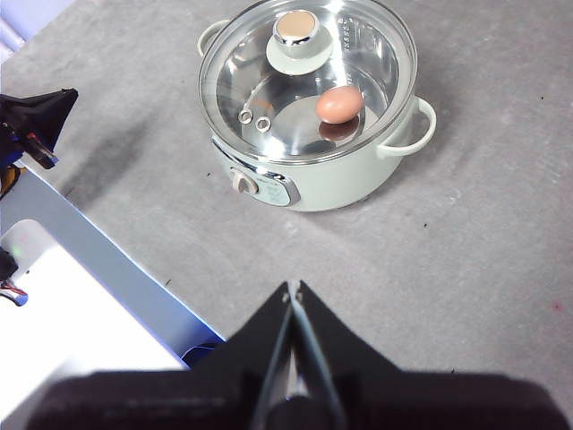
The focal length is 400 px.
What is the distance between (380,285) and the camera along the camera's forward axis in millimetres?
473

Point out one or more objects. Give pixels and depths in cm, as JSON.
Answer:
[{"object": "egg", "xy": [339, 105], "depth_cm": 44.9}]

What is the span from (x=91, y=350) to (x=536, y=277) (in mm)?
522

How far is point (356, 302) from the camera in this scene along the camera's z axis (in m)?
0.47

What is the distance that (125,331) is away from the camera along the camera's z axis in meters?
0.49

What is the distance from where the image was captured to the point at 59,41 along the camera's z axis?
0.73 m

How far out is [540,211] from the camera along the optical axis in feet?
1.56

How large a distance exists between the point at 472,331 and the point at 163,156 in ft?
1.53

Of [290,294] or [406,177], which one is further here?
[406,177]

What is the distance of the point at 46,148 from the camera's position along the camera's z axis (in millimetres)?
507

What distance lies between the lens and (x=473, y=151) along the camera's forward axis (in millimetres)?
521

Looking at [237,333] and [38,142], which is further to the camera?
[38,142]

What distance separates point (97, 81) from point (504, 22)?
25.33 inches

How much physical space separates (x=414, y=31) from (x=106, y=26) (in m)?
0.53

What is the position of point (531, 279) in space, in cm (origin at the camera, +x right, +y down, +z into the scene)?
(26.3, 7.3, 44.8)

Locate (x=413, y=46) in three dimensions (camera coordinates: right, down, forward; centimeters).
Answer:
(12.6, -17.6, 42.6)

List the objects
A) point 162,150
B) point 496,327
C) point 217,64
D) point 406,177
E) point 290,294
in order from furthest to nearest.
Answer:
point 162,150
point 406,177
point 217,64
point 496,327
point 290,294

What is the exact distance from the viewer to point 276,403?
0.268ft
